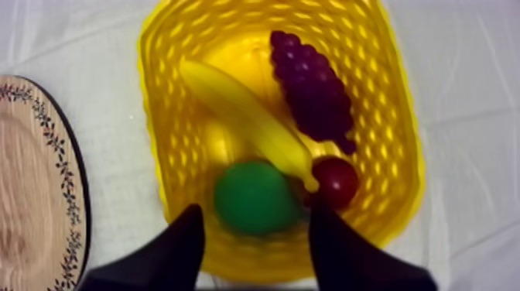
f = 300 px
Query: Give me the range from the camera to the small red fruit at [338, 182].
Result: 24.7 centimetres.
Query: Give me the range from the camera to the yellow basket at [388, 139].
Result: 23.5 centimetres.
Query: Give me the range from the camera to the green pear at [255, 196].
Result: 22.1 centimetres.
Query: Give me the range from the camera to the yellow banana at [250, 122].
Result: 24.9 centimetres.
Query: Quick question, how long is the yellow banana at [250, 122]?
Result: 13.9 centimetres.
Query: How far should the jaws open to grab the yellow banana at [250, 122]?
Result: 3.6 centimetres.
